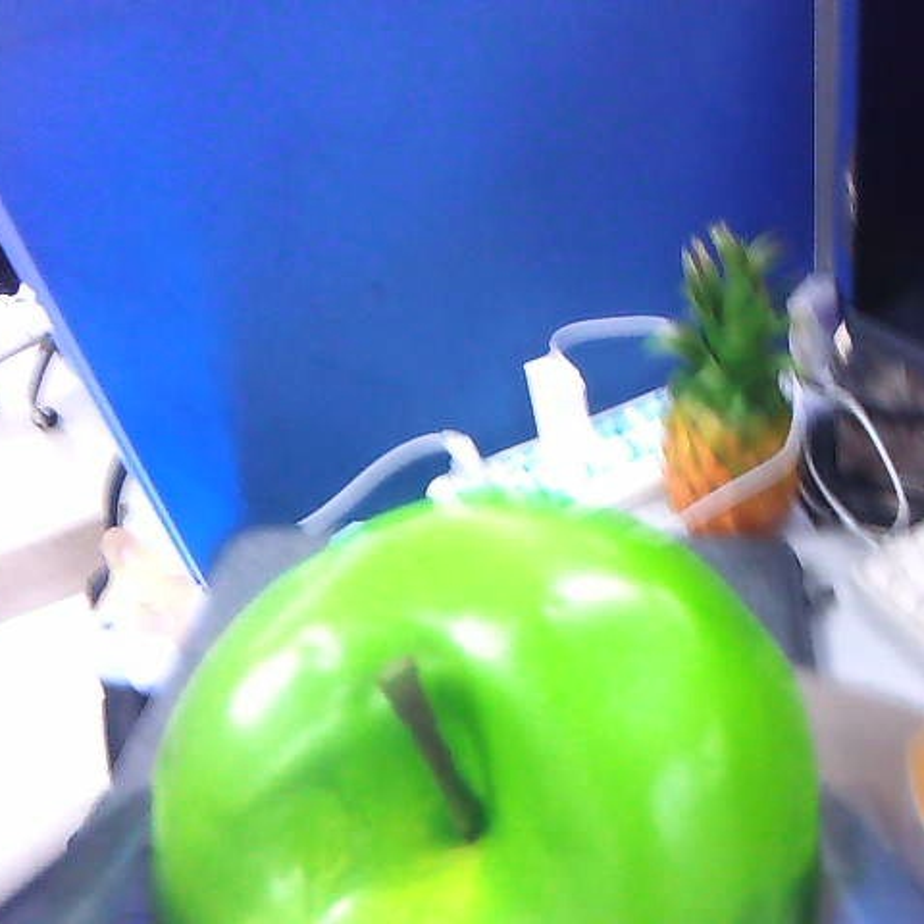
For alignment with the green apple at (x=489, y=744), how should the TCP move sideways and vertically in the tool frame in mm? Format: JSON Positive means right and down. Answer: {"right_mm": 2, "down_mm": -17}
